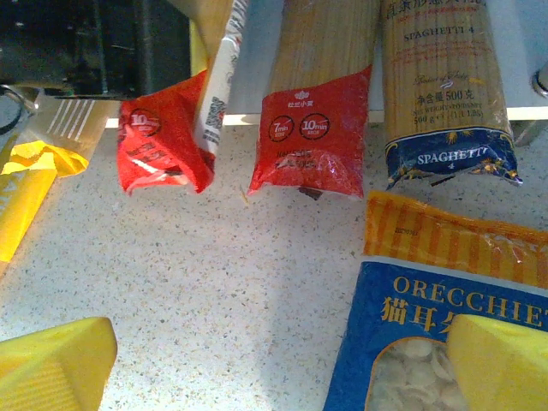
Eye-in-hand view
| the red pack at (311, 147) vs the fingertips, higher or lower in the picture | higher |
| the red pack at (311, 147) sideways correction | 2 cm right |
